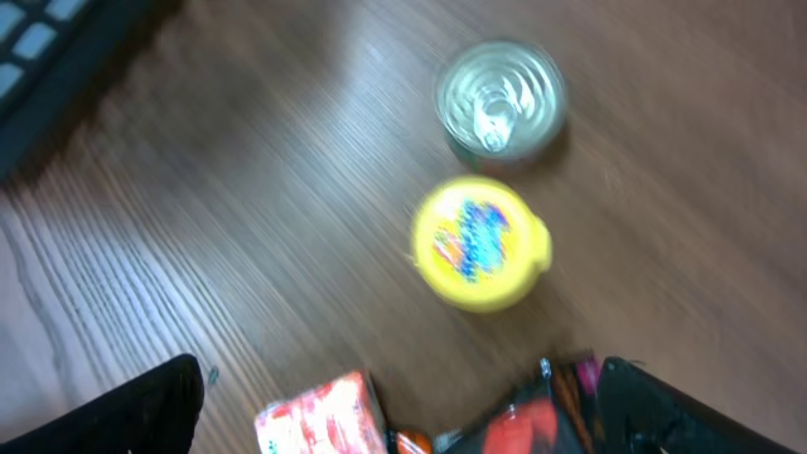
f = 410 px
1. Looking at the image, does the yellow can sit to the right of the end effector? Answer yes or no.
Yes
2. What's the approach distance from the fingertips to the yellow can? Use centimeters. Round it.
Approximately 8 cm
